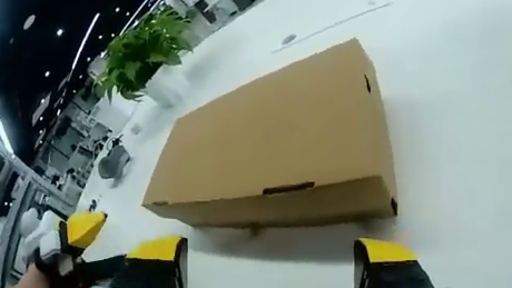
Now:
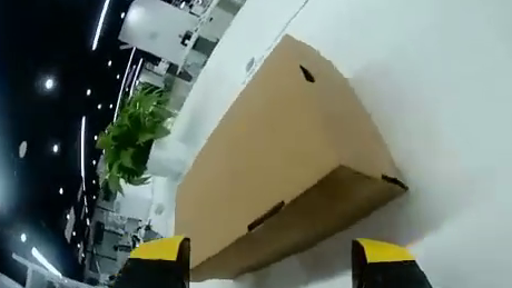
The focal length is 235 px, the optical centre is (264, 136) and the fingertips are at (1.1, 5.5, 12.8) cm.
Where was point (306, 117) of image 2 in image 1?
[354, 122]
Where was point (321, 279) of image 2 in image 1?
[283, 261]
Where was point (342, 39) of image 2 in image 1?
[390, 61]
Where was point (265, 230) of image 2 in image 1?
[275, 199]
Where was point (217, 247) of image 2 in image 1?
[212, 196]
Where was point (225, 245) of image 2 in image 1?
[224, 197]
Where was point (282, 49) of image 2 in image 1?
[346, 50]
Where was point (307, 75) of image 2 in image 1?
[367, 84]
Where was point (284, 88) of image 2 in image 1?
[336, 83]
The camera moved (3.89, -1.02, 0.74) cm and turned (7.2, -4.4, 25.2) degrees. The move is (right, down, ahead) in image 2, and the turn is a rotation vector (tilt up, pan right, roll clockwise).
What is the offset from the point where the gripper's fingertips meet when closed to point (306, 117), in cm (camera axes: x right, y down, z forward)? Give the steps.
Same point in image 1: (354, 122)
Lens distortion: small
Corrected for the turn = (354, 122) rotated by (-7.2, 4.4, -25.2) degrees = (365, 109)
Parallax in x = 365 - 306 = 59 px
Pixels from centre = 365 - 264 = 101 px
Depth = (focal length * move right - pixels from centre * move ahead) / parallax = (235 * 3.89 - 101 * 0.74) / 59 = (914.15 - 74.74) / 59 = 839.41 / 59 = 14.2 cm
Right of the camera = (x - centre x) * depth / focal length = (306 - 264) * 14.2 / 235 = 2.5 cm
Down from the camera = (y - centre y) * depth / focal length = (117 - 136) * 14.2 / 235 = -1.1 cm
From the fingertips = (right, down, depth) - fingertips = (2.5, -1.1, 14.2) - (1.1, 5.5, 12.8) = (1.4, -6.6, 1.4) cm
Would the fingertips close on that exact spot? no
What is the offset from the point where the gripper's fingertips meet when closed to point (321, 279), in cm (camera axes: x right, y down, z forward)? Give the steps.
Same point in image 1: (283, 261)
Lens distortion: large, but it mostly cancels out here
Corrected for the turn = (283, 261) rotated by (-7.2, 4.4, -25.2) degrees = (366, 277)
Parallax in x = 366 - 321 = 45 px
Pixels from centre = 366 - 264 = 102 px
Depth = (focal length * move right - pixels from centre * move ahead) / parallax = (235 * 3.89 - 102 * 0.74) / 45 = (914.15 - 75.48) / 45 = 838.67 / 45 = 18.6 cm
Right of the camera ≈ 5.3 cm
Down from the camera ≈ 13.5 cm
From the fingertips = (right, down, depth) - fingertips = (5.3, 13.5, 18.6) - (1.1, 5.5, 12.8) = (4.2, 8.0, 5.8) cm
Would the fingertips close on that exact spot? no
